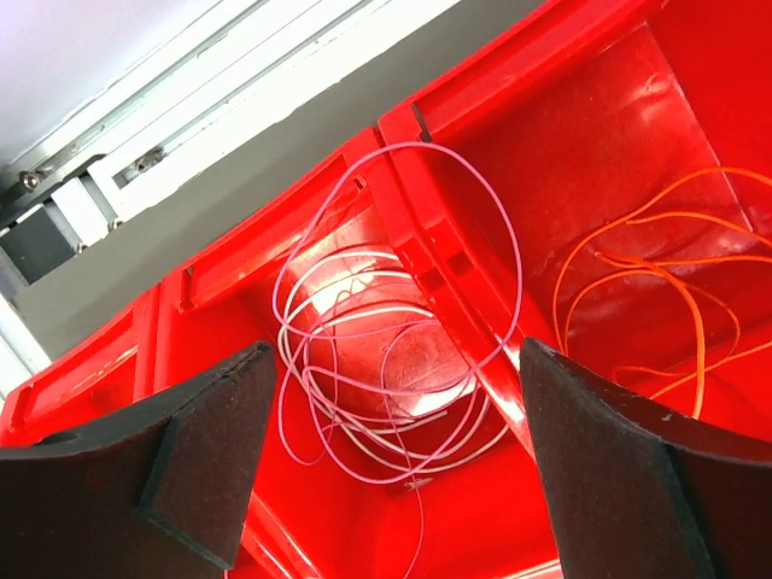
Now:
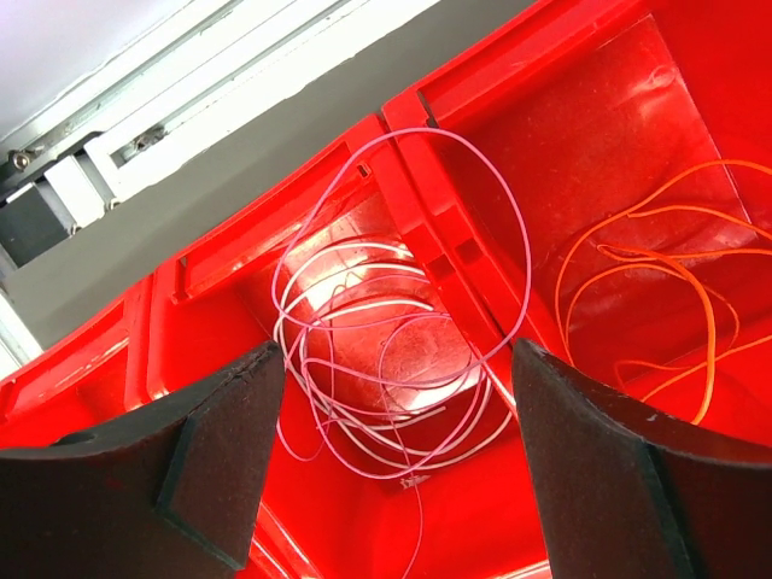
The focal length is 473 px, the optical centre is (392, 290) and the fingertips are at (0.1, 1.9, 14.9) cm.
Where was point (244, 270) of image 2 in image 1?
[248, 279]
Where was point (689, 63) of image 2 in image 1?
[686, 70]
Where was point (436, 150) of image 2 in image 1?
[428, 164]
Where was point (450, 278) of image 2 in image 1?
[442, 289]
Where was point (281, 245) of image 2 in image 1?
[284, 254]
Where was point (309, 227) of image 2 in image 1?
[310, 236]
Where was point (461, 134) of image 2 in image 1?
[453, 148]
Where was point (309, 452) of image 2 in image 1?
[311, 457]
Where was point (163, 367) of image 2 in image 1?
[169, 371]
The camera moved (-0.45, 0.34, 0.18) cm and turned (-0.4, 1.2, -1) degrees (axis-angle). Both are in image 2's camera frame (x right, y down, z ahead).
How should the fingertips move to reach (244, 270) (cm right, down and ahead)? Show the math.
Same point in image 1: (248, 279)
Lens distortion: small, but the point shifts too little to triangulate reliably
Estimated depth ≈ 20.4 cm
Right of the camera = (x - centre x) · depth / focal length = (244 - 392) · 20.4 / 473 = -6.4 cm
Down from the camera = (y - centre y) · depth / focal length = (270 - 290) · 20.4 / 473 = -0.9 cm
Offset = (right, down, depth) - fingertips = (-6.4, -0.9, 20.4) - (0.1, 1.9, 14.9) = (-6.5, -2.8, 5.5) cm
Is that point where the fingertips would close? no
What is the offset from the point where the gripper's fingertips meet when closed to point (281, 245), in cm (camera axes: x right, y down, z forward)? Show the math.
Same point in image 1: (284, 254)
Lens distortion: small
Without the rotation = (284, 254) rotated by (0.4, -1.2, 1) degrees = (274, 249)
Disparity in x = 274 - 281 = -7 px, too small to triangulate
Estimated depth ≈ 19.1 cm
Right of the camera = (x - centre x) · depth / focal length = (281 - 392) · 19.1 / 473 = -4.5 cm
Down from the camera = (y - centre y) · depth / focal length = (245 - 290) · 19.1 / 473 = -1.8 cm
Offset = (right, down, depth) - fingertips = (-4.5, -1.8, 19.1) - (0.1, 1.9, 14.9) = (-4.6, -3.7, 4.2) cm
Is that point where the fingertips would close? no
